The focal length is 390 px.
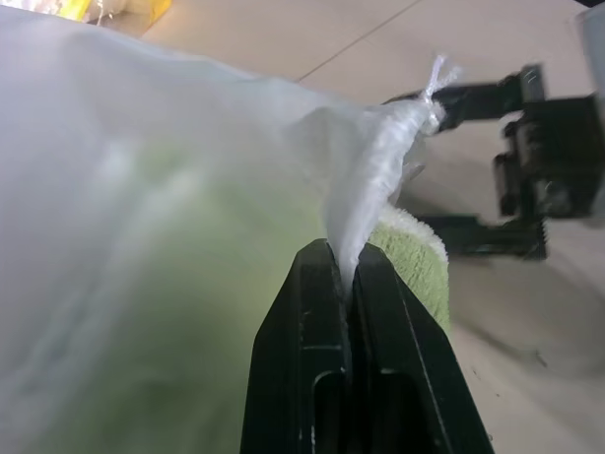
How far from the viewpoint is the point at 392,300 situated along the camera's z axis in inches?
2.64

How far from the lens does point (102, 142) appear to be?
202mm

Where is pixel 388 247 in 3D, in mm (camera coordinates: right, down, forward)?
(22, 5, 102)

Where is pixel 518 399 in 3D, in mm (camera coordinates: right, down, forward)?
(97, 77, 172)

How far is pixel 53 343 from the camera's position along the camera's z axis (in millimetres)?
147

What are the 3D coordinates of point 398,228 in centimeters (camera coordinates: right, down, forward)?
(2.5, 0.1, 10.3)

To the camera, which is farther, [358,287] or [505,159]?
[505,159]

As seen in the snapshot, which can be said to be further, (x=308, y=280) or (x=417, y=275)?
(x=417, y=275)

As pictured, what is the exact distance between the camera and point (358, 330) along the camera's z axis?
0.213 ft

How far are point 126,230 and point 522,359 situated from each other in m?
0.196

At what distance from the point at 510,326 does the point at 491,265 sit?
0.034m

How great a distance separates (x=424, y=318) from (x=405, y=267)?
0.038 meters

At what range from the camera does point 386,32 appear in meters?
0.346

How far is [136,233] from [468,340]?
16.3 centimetres

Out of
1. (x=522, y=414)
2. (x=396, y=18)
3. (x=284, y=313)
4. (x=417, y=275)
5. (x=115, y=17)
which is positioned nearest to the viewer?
(x=284, y=313)

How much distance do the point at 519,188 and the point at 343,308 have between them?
0.147m

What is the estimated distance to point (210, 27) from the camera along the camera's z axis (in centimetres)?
29.7

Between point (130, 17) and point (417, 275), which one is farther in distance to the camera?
point (130, 17)

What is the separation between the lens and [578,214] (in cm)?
16.4

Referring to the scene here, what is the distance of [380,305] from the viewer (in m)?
0.066

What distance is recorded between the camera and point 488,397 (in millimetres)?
169

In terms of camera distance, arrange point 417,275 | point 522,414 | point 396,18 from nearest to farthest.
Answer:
point 417,275 < point 522,414 < point 396,18
